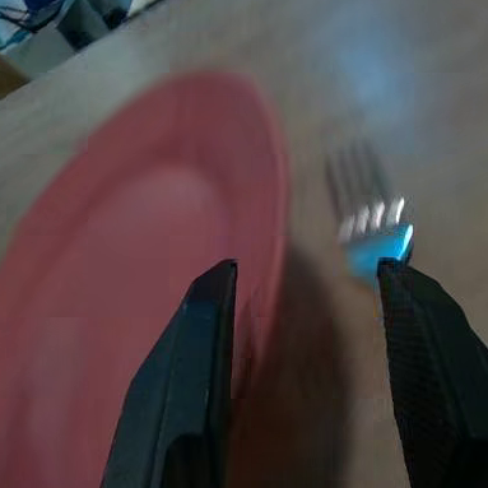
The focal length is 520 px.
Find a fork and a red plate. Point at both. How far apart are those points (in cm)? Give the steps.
Fork: at (373, 231), depth ~ 16.8 cm
Red plate: at (176, 189), depth ~ 20.6 cm
Offset in the image plane ~ 7.1 cm
Depth offset = 20.6 - 16.8 = 3.8 cm
Distance = sqrt(offset in the image plane**2 + depth offset**2) = sqrt(7.1**2 + 3.8**2) = 8.1 cm
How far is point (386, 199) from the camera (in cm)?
17.5
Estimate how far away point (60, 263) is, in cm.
23.8
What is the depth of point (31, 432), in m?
0.184
